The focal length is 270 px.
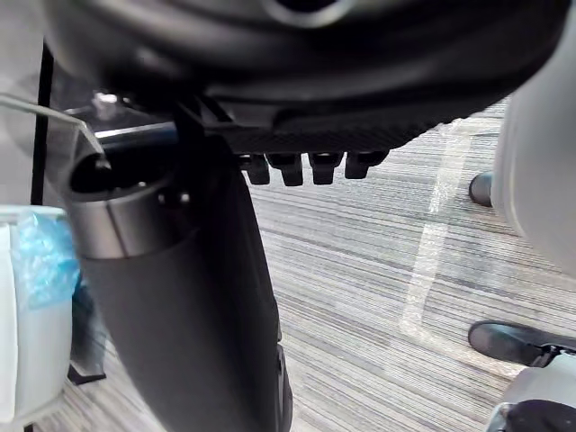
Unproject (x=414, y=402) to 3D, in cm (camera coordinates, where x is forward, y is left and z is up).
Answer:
(52.8, -23.2, -35.7)

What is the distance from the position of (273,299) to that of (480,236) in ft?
1.738

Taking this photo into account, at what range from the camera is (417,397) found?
1.723 feet

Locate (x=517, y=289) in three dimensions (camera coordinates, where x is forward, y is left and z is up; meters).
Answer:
(0.456, -0.373, -0.118)

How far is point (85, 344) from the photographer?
1.076m

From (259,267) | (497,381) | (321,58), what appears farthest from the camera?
(497,381)

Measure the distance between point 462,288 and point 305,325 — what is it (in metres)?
0.335

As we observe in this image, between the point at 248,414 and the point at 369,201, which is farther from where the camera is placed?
the point at 369,201

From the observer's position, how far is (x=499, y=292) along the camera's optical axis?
1.535ft

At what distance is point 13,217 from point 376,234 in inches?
40.18

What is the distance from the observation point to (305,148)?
74mm

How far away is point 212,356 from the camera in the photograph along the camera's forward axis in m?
0.052

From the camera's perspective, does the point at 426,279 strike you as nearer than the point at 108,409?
Yes

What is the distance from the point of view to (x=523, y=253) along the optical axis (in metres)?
0.454

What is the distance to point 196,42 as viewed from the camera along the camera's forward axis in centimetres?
3.9

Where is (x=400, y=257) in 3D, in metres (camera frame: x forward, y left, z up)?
(0.542, -0.210, -0.077)

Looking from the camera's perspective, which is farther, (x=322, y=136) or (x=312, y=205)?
(x=312, y=205)

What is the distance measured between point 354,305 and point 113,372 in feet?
3.102

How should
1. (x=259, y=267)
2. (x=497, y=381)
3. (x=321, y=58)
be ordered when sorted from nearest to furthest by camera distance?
1. (x=321, y=58)
2. (x=259, y=267)
3. (x=497, y=381)

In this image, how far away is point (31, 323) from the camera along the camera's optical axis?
2.843ft

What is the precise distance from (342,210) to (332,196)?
0.126 feet

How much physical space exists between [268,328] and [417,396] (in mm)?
612

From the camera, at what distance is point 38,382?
36.15 inches
